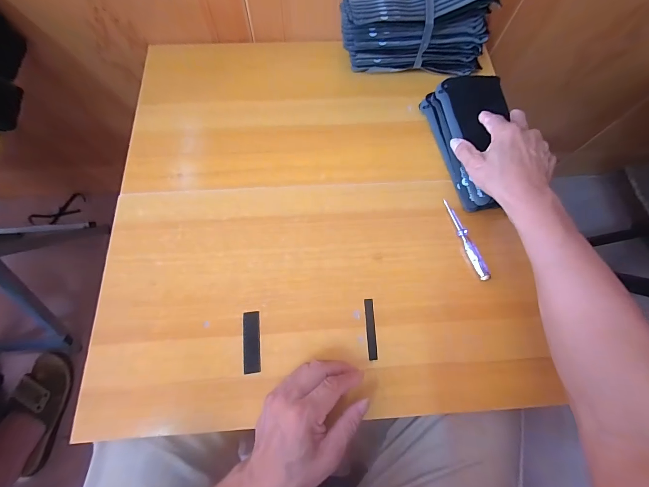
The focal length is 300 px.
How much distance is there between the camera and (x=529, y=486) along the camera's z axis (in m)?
0.747

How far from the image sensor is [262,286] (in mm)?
376

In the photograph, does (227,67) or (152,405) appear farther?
(227,67)

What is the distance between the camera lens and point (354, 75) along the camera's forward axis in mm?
518

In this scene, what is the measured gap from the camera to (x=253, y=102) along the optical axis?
1.724 ft

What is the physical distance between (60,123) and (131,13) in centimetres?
58.6

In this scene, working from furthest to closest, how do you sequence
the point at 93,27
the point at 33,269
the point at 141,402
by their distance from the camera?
the point at 33,269, the point at 93,27, the point at 141,402

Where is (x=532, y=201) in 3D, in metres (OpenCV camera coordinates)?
(0.225, -0.045, 0.320)

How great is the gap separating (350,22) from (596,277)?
0.428 metres

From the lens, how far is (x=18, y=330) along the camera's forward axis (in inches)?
33.18

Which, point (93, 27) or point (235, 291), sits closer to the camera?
point (235, 291)

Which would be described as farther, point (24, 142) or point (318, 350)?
point (24, 142)

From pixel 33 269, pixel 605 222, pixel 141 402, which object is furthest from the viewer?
pixel 605 222

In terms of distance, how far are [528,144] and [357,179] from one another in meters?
0.209

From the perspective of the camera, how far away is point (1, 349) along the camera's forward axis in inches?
31.53

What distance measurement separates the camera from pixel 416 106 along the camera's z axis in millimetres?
483

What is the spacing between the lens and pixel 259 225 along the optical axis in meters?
0.409

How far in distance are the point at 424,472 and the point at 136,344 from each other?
1.239 feet

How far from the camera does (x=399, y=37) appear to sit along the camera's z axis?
1.446 ft

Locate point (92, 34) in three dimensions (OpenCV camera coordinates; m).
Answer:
(-0.388, -0.349, 0.494)

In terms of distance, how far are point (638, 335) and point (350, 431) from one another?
260mm

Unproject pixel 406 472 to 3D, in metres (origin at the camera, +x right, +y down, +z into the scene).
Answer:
(0.103, 0.288, 0.373)

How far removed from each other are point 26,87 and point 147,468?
3.101 ft
